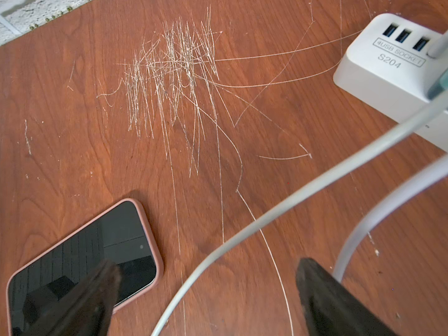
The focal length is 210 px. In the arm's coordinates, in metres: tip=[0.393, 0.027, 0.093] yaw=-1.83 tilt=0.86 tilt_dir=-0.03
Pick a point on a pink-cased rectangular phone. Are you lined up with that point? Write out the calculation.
Pink-cased rectangular phone: at (156, 256)
Going straight down, the gripper lands at: (234, 257)
Offset right in the picture ≈ -0.066 m
Offset up in the picture ≈ -0.001 m
Picture right, in the arm's axes = (cos(yaw), sin(yaw)) = (cos(-1.83), sin(-1.83)) = (-0.256, -0.967)
Picture up, in the arm's axes = (-sin(yaw), cos(yaw)) = (0.967, -0.256)
Move = offset right * picture right + offset up * picture up = -0.066 * (-0.256, -0.967) + (-0.001) * (0.967, -0.256) = (0.016, 0.064) m
New position = tip + move = (0.393, 0.027) + (0.016, 0.064) = (0.409, 0.091) m
Length of the move = sqrt(0.016^2 + 0.064^2) = 0.066 m
Lined up (within 0.02 m)? 0.066 >= 0.02, so no
